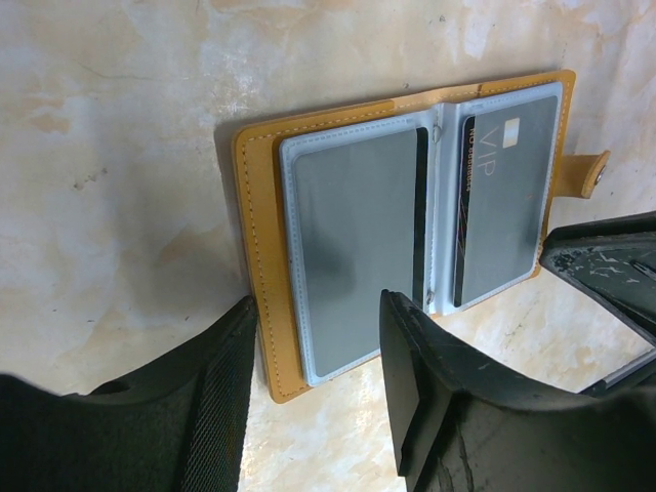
The distance between the lens and the spot at (124, 392) is 70 mm.
Depth comparison of the spot at (34, 101) and the spot at (493, 121): the farther is the spot at (493, 121).
Taking depth into account, the spot at (124, 392) and the spot at (595, 158) are 210 mm apart.
The camera sees the spot at (595, 158) at a depth of 199 mm.
Of the spot at (370, 427) and the spot at (132, 67), the camera is closer to the spot at (132, 67).
